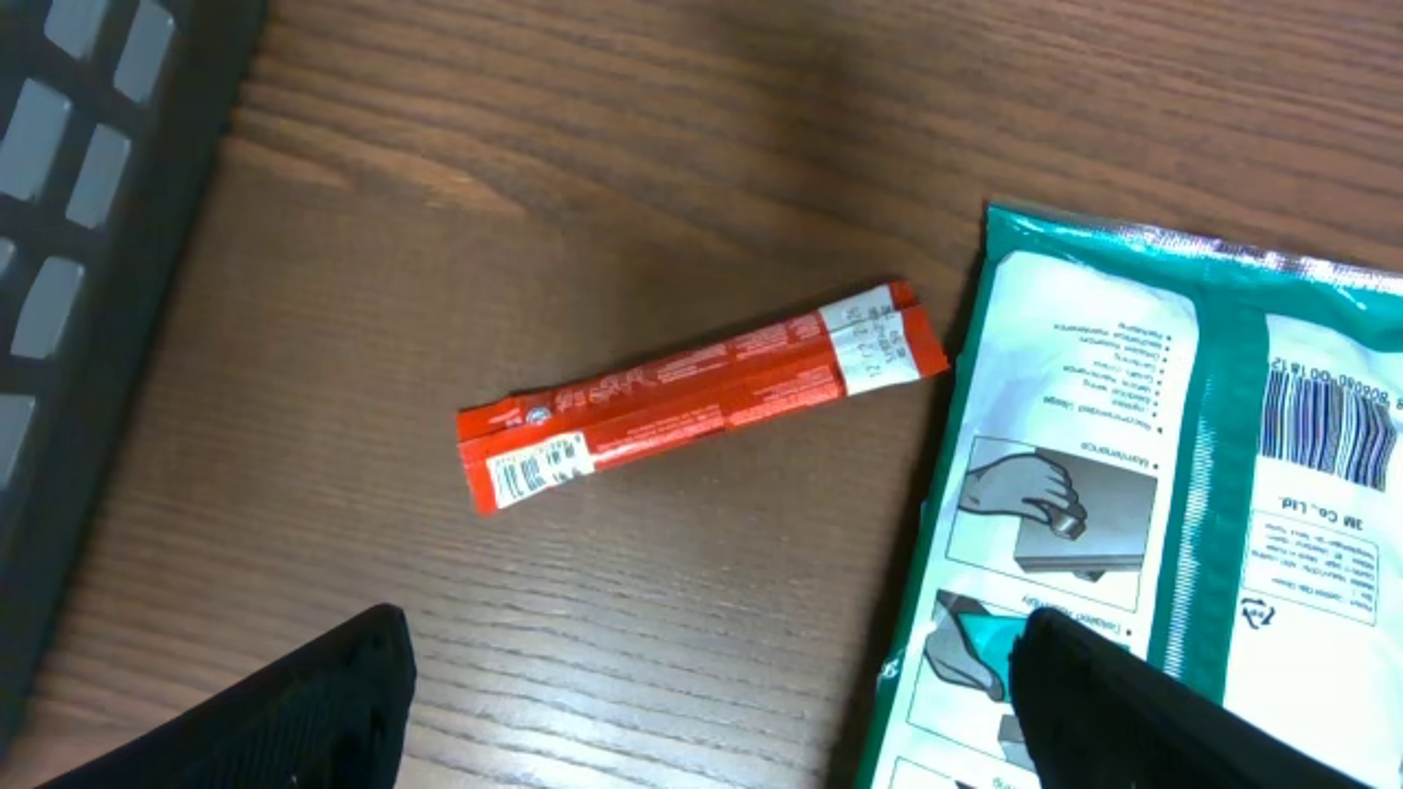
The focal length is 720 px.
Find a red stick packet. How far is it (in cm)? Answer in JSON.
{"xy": [702, 395], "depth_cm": 22.8}
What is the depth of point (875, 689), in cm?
21.2
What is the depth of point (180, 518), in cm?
22.9
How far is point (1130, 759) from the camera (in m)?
0.07
